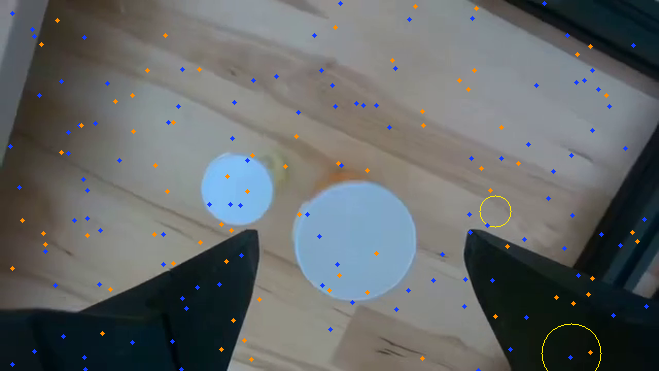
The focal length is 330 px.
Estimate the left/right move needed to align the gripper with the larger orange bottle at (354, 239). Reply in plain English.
The left/right displacement of the larger orange bottle at (354, 239) relative to the tool tip is 0.3 cm left.

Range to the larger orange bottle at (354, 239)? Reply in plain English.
The range from the camera to the larger orange bottle at (354, 239) is 11.7 cm.

